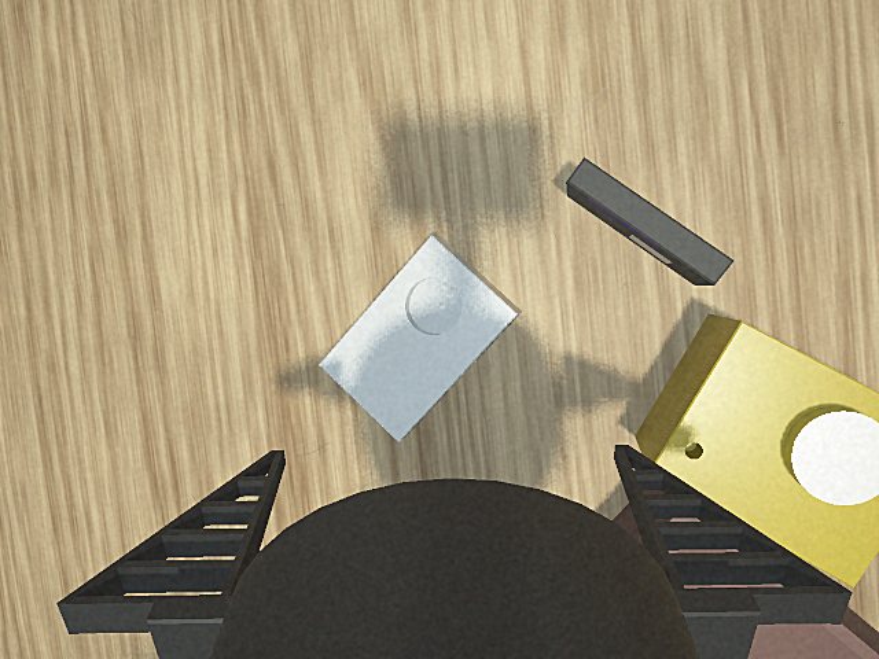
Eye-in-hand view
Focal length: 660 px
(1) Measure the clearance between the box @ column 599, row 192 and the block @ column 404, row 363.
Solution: 0.046 meters
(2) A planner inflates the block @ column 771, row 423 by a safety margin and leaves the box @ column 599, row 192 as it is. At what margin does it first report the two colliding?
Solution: 0.012 meters
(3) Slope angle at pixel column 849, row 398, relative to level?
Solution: 0°
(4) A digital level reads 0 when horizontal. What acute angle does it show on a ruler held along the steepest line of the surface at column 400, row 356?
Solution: 0°
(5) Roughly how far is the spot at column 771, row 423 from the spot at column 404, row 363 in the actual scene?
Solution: 0.131 meters
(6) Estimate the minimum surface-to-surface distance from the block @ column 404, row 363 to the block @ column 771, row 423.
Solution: 0.064 meters
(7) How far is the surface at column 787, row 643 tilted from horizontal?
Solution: 0°
